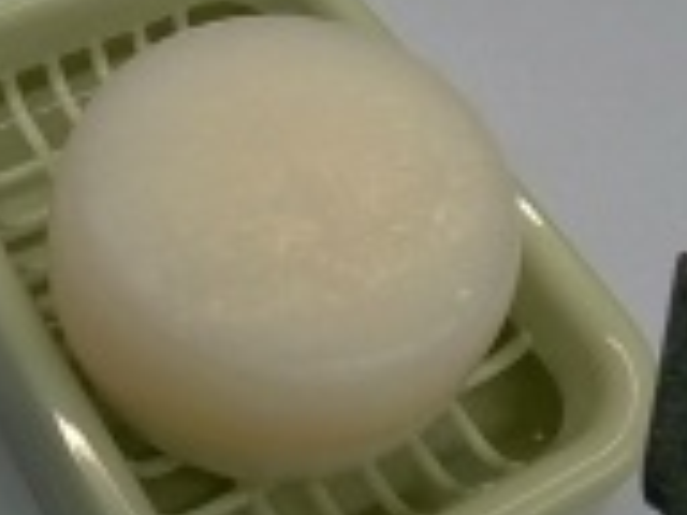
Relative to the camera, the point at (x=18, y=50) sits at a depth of 0.196 m.
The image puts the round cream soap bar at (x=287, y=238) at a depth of 0.154 m.
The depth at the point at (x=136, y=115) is 0.161 m.
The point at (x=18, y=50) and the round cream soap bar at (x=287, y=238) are 0.072 m apart.
